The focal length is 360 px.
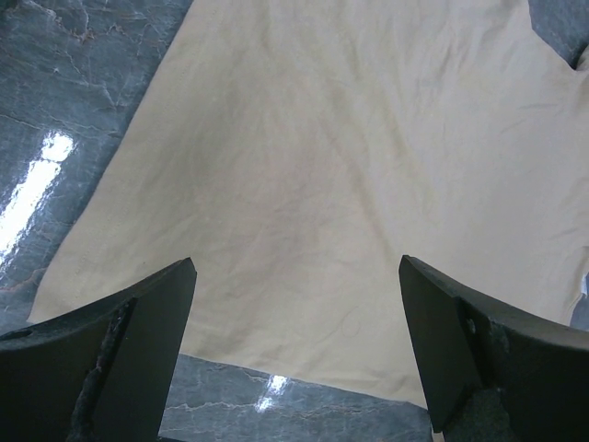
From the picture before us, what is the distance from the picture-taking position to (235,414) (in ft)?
0.988

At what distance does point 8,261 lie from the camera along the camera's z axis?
0.216 metres

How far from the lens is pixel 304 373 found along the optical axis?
326 mm

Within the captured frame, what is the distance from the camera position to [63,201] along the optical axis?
0.225 meters

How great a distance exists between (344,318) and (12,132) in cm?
28.6

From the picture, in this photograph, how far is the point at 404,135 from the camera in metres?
0.344

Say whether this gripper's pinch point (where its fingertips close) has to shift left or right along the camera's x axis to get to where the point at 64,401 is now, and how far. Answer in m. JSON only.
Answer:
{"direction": "left", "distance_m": 0.043}

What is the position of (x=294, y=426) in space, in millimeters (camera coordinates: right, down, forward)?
(-5, 189, 331)

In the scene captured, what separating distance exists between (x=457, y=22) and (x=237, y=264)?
12.66 inches

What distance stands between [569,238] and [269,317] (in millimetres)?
470

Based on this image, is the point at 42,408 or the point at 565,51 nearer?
the point at 42,408

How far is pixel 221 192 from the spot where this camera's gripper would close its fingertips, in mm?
139

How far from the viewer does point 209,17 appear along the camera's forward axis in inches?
9.82

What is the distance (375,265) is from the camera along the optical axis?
13.68 inches

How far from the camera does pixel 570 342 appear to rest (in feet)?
0.210

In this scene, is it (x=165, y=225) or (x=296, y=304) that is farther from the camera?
(x=296, y=304)

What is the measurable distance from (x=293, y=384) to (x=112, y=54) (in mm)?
294

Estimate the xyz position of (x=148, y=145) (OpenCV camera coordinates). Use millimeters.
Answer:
(-102, -52, 242)

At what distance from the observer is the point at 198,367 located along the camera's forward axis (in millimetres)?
280

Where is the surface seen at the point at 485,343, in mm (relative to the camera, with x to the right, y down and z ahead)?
(42, 28, 82)

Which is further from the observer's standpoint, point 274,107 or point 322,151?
point 322,151

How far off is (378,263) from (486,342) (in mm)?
270

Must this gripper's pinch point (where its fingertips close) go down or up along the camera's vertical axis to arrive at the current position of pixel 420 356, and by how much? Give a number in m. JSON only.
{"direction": "down", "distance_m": 0.028}

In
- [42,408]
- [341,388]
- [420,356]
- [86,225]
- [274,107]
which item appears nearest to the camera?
[42,408]

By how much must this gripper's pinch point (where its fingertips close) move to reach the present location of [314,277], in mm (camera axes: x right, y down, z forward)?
(15, 30, 168)

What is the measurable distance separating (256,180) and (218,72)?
0.269 ft

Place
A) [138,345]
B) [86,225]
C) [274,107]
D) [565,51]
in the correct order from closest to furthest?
1. [138,345]
2. [86,225]
3. [274,107]
4. [565,51]
